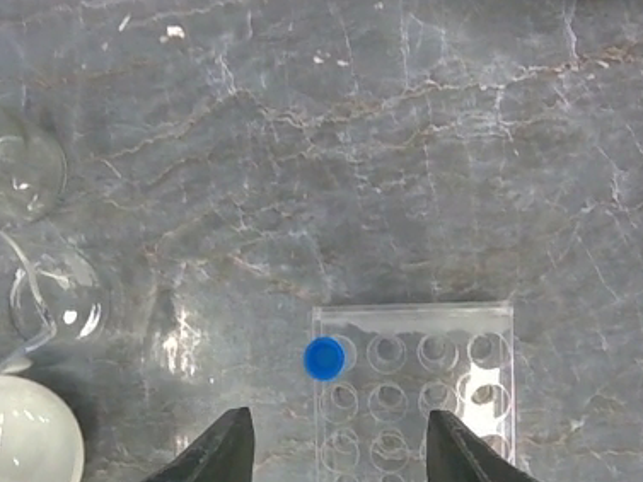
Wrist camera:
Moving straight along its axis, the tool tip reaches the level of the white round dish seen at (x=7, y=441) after 6.7 centimeters.
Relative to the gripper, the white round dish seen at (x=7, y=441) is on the left.
